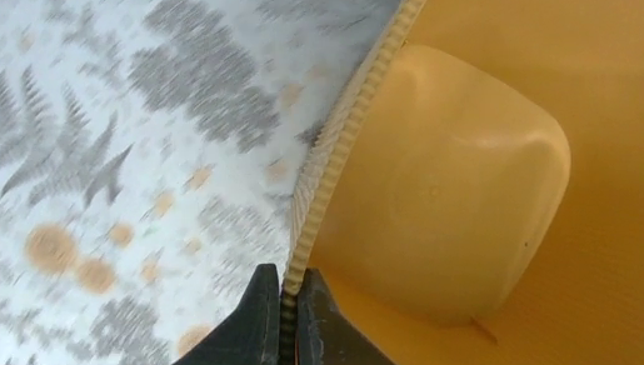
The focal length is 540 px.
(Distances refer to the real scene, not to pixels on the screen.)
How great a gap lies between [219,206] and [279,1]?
0.16 m

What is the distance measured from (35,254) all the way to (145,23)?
201 millimetres

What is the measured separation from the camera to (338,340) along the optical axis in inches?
3.54

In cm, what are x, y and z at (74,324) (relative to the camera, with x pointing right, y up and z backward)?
(-20.2, -11.5, -42.3)

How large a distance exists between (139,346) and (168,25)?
0.26 m

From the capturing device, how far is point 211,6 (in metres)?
0.41

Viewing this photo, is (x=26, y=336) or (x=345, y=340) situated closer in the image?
(x=345, y=340)

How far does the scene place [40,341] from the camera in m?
0.42

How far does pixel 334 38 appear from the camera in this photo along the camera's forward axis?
423 millimetres

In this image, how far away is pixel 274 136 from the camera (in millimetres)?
425

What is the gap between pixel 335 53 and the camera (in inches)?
16.69

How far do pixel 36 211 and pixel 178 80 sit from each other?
0.15 m

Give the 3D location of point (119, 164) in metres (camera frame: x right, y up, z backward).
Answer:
(-0.158, 0.014, -0.415)

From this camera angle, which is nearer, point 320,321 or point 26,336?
point 320,321

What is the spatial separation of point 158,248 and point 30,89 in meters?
0.15

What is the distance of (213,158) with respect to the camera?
42.2 centimetres

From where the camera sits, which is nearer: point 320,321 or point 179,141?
point 320,321

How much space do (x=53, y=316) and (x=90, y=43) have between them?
8.62 inches

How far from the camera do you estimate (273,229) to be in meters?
0.43

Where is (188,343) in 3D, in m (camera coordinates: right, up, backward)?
(-0.111, -0.133, -0.434)

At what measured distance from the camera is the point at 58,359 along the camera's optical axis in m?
0.42
